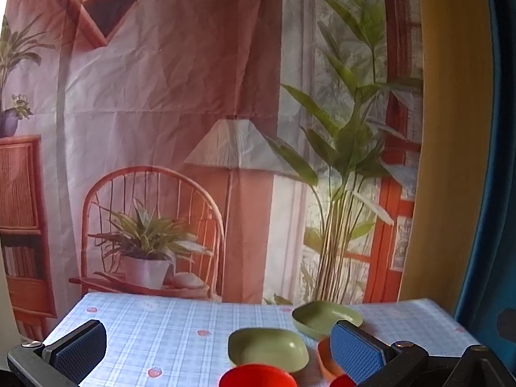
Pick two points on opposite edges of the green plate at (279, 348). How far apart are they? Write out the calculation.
Real size ≈ 14.7 cm
Edges: (228, 342), (308, 354)
Size in the image = sqrt((308 - 228)^2 + (354 - 342)^2) = 81 px
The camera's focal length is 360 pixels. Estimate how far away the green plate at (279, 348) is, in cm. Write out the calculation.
Depth = focal length * real size / size in the image = 360 * 14.7 / 81 = 65.3 cm
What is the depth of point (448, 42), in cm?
65.2
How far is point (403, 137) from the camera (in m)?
0.741
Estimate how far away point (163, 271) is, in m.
0.918
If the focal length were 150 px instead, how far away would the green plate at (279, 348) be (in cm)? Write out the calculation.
Depth = focal length * real size / size in the image = 150 * 14.7 / 81 = 27.2 cm
